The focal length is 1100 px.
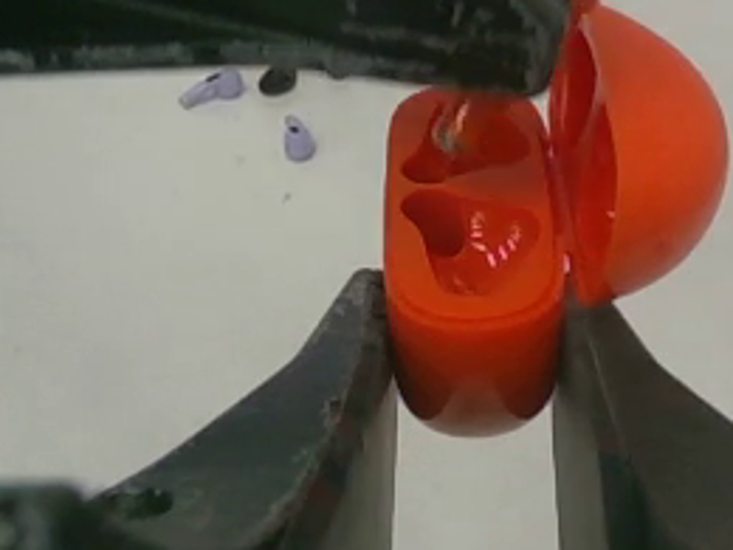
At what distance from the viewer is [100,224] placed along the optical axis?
1.610ft

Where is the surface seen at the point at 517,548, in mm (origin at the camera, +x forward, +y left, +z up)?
(371, -51, -90)

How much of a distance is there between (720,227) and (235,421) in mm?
416

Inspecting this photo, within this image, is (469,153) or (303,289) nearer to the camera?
(469,153)

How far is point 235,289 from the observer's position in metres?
0.461

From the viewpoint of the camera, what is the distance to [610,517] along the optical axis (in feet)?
0.288

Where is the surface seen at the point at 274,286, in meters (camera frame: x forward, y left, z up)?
(0.462, 0.037, -0.004)

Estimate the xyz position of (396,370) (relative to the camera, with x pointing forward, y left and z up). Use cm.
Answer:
(12.9, -0.4, -1.1)

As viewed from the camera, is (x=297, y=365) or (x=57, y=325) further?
(x=57, y=325)

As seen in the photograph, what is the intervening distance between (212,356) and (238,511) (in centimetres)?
36.3

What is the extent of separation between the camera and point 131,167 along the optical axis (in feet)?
1.701

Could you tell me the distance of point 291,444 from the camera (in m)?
0.092

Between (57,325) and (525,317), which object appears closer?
(525,317)

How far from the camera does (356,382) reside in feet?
0.350

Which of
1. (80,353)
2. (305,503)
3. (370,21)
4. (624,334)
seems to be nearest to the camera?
(305,503)

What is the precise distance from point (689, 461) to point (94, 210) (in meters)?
0.439

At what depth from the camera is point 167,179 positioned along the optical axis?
511mm

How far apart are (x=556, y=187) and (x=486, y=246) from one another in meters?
0.014

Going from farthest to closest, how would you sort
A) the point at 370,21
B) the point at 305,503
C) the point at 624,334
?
1. the point at 624,334
2. the point at 370,21
3. the point at 305,503

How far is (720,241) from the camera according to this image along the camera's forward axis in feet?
1.541

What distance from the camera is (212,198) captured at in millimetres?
500

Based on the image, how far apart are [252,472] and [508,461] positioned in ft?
1.048

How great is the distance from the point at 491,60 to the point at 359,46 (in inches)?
0.50
